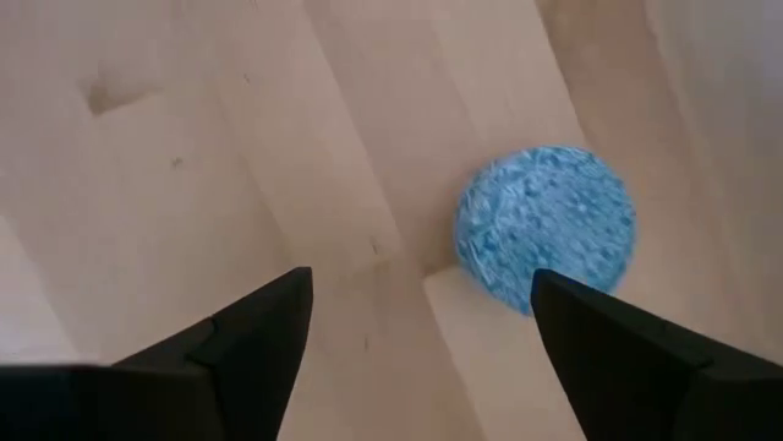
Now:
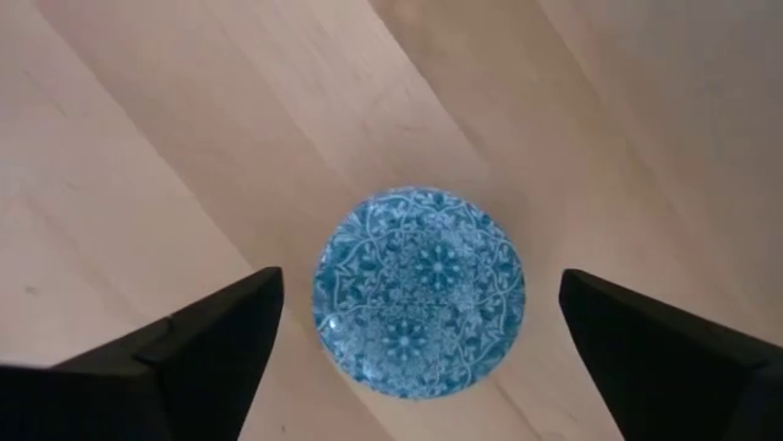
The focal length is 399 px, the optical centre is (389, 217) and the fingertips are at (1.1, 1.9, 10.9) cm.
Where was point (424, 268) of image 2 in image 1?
[573, 207]
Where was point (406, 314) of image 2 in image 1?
[550, 240]
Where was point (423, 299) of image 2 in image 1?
[565, 231]
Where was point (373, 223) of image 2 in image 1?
[542, 161]
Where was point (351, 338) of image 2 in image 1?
[502, 250]
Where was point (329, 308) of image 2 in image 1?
[490, 220]
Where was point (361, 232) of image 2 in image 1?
[531, 166]
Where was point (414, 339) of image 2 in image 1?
[550, 262]
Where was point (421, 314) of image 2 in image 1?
[560, 243]
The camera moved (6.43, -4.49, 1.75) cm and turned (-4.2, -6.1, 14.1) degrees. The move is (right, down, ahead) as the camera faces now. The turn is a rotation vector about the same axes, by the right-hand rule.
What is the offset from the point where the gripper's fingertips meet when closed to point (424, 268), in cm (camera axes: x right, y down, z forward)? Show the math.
Match in image 1: (573, 207)
Lens distortion: small
Corrected for the turn = (573, 207) rotated by (4.2, 6.1, -14.1) degrees = (617, 123)
Parallax in x = 617 - 424 = 193 px
Pixels from centre = 617 - 389 = 228 px
Depth = (focal length * move right - pixels from centre * move ahead) / parallax = (399 * 6.43 - 228 * 1.75) / 193 = (2565.57 - 399) / 193 = 2166.57 / 193 = 11.2 cm
Right of the camera = (x - centre x) * depth / focal length = (424 - 389) * 11.2 / 399 = 1.0 cm
Down from the camera = (y - centre y) * depth / focal length = (268 - 217) * 11.2 / 399 = 1.4 cm
Offset = (right, down, depth) - fingertips = (1.0, 1.4, 11.2) - (1.1, 1.9, 10.9) = (-0.1, -0.5, 0.3) cm
Between the fingers? yes
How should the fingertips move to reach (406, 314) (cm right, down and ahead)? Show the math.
Match in image 1: (550, 240)
Lens distortion: small
Corrected for the turn = (550, 240) rotated by (4.2, 6.1, -14.1) degrees = (599, 164)
Parallax in x = 599 - 406 = 193 px
Pixels from centre = 599 - 389 = 210 px
Depth = (focal length * move right - pixels from centre * move ahead) / parallax = (399 * 6.43 - 210 * 1.75) / 193 = (2565.57 - 367.5) / 193 = 2198.07 / 193 = 11.4 cm
Right of the camera = (x - centre x) * depth / focal length = (406 - 389) * 11.4 / 399 = 0.5 cm
Down from the camera = (y - centre y) * depth / focal length = (314 - 217) * 11.4 / 399 = 2.8 cm
Offset = (right, down, depth) - fingertips = (0.5, 2.8, 11.4) - (1.1, 1.9, 10.9) = (-0.6, 0.9, 0.5) cm
Between the fingers? maybe
